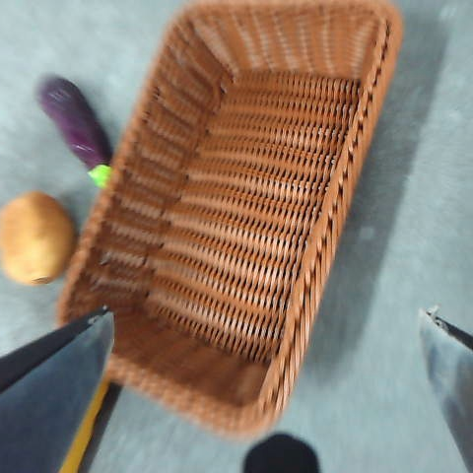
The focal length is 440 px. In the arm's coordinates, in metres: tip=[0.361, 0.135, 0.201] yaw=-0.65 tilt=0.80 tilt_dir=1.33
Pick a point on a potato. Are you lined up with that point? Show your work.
Potato: at (34, 238)
Going straight down, the gripper lands at: (378, 361)
Gap right in the image ≈ -0.265 m
Gap up in the image ≈ 0.100 m
Image right, in the arm's axes = (cos(yaw), sin(yaw)) = (cos(-0.65), sin(-0.65)) = (0.796, -0.605)
Image up, in the arm's axes = (-sin(yaw), cos(yaw)) = (0.605, 0.796)
Move = gap right × image right + gap up × image up = -0.265 × (0.796, -0.605) + 0.100 × (0.605, 0.796) = (-0.150, 0.240) m
Target = tip + move = (0.361, 0.135) + (-0.150, 0.240) = (0.211, 0.375) m
Distance to move = √((-0.150)² + 0.240²) = 0.283 m
Lined up (within 0.02 m)? 0.283 ≥ 0.02, so no
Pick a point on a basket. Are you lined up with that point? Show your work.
Basket: at (210, 238)
Going straight down, the gripper lands at: (378, 361)
Gap right in the image ≈ -0.123 m
Gap up in the image ≈ 0.095 m
Image right, in the arm's axes = (cos(yaw), sin(yaw)) = (cos(-0.65), sin(-0.65)) = (0.796, -0.605)
Image up, in the arm's axes = (-sin(yaw), cos(yaw)) = (0.605, 0.796)
Move = gap right × image right + gap up × image up = -0.123 × (0.796, -0.605) + 0.095 × (0.605, 0.796) = (-0.040, 0.150) m
Target = tip + move = (0.361, 0.135) + (-0.040, 0.150) = (0.321, 0.285) m
Distance to move = √((-0.040)² + 0.150²) = 0.155 m
Lined up (within 0.02 m)? 0.155 ≥ 0.02, so no
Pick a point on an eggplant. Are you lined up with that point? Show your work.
Eggplant: at (63, 102)
Going straight down, the gripper lands at: (378, 361)
Gap right in the image ≈ -0.270 m
Gap up in the image ≈ 0.237 m
Image right, in the arm's axes = (cos(yaw), sin(yaw)) = (cos(-0.65), sin(-0.65)) = (0.796, -0.605)
Image up, in the arm's axes = (-sin(yaw), cos(yaw)) = (0.605, 0.796)
Move = gap right × image right + gap up × image up = -0.270 × (0.796, -0.605) + 0.237 × (0.605, 0.796) = (-0.072, 0.352) m
Target = tip + move = (0.361, 0.135) + (-0.072, 0.352) = (0.289, 0.487) m
Distance to move = √((-0.072)² + 0.352²) = 0.359 m
Lined up (within 0.02 m)? 0.359 ≥ 0.02, so no
